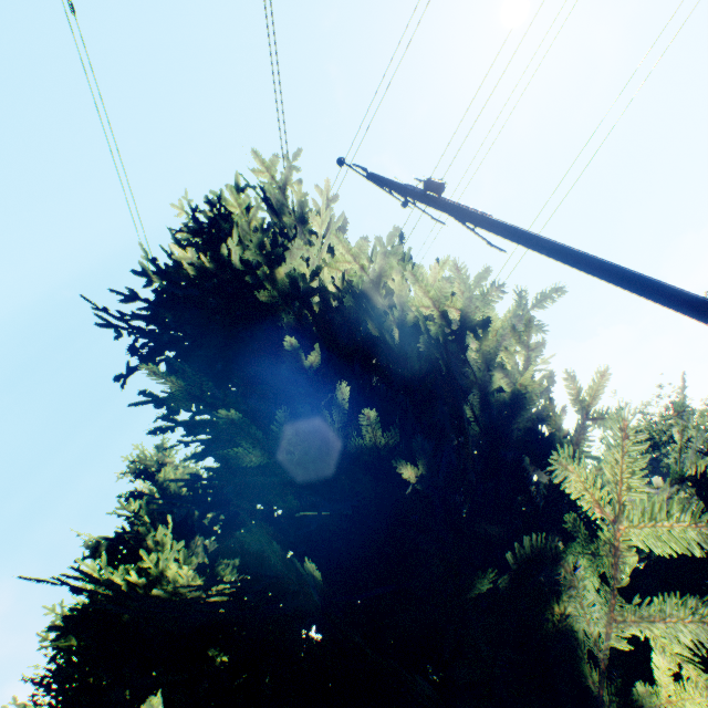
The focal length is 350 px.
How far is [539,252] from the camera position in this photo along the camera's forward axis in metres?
4.65

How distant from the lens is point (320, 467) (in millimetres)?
1906

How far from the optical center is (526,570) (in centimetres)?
128

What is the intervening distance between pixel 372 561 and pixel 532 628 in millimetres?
944

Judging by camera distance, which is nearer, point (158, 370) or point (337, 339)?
point (158, 370)

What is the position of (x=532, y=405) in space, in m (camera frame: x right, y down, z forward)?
(1.14, 0.33, 2.26)

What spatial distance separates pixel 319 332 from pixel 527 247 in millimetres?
3497

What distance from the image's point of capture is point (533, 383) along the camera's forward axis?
2.27 metres

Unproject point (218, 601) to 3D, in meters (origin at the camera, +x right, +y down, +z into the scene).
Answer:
(-1.04, 1.90, 2.73)

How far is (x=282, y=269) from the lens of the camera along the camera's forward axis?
11.9 ft

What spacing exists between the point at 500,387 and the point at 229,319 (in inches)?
114

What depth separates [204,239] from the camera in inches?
208

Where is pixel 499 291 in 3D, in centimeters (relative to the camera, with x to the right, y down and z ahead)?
(100, -43, 245)

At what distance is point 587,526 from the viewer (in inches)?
85.0

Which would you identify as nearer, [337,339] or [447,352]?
[447,352]

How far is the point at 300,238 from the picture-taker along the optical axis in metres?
4.73

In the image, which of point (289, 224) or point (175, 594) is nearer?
point (289, 224)

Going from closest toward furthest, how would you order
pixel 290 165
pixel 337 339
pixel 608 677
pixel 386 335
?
pixel 608 677, pixel 386 335, pixel 337 339, pixel 290 165

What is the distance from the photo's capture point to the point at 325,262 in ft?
10.8

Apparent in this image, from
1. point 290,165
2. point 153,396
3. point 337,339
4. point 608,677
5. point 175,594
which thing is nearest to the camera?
point 608,677

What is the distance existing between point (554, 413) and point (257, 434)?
70.9 inches

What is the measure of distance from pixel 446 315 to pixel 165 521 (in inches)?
286

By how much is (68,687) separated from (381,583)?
6302 millimetres
